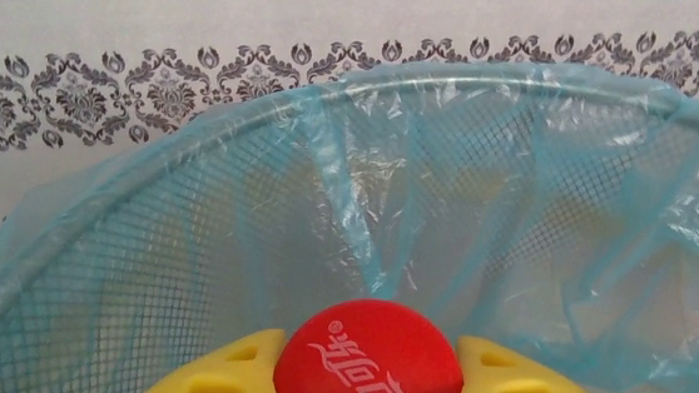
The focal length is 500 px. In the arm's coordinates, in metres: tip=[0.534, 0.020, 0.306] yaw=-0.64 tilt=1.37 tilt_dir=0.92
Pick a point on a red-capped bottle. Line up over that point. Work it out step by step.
Red-capped bottle: pixel (370, 387)
Where the gripper would land: (367, 369)
Offset right in the picture ≈ -0.001 m
Offset up in the picture ≈ -0.014 m
Picture right, in the arm's axes = (cos(yaw), sin(yaw)) = (cos(-0.64), sin(-0.64)) = (0.802, -0.597)
Picture up, in the arm's axes = (-sin(yaw), cos(yaw)) = (0.597, 0.802)
Move = offset right · picture right + offset up · picture up = -0.001 · (0.802, -0.597) + (-0.014) · (0.597, 0.802) = (-0.009, -0.011) m
Goal = tip + move = (0.534, 0.020) + (-0.009, -0.011) = (0.525, 0.009) m
Length of the move = √((-0.009)² + (-0.011)²) = 0.014 m
Already lined up (within 0.02 m)? 0.014 < 0.02, so yes
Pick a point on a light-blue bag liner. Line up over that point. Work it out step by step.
Light-blue bag liner: pixel (497, 210)
Where the gripper would land: (367, 369)
Offset right in the picture ≈ 0.054 m
Offset up in the picture ≈ 0.099 m
Picture right, in the arm's axes = (cos(yaw), sin(yaw)) = (cos(-0.64), sin(-0.64)) = (0.802, -0.597)
Picture up, in the arm's axes = (-sin(yaw), cos(yaw)) = (0.597, 0.802)
Move = offset right · picture right + offset up · picture up = 0.054 · (0.802, -0.597) + 0.099 · (0.597, 0.802) = (0.102, 0.047) m
Goal = tip + move = (0.534, 0.020) + (0.102, 0.047) = (0.636, 0.067) m
Length of the move = √(0.102² + 0.047²) = 0.112 m
Already lined up (within 0.02 m)? 0.112 ≥ 0.02, so no
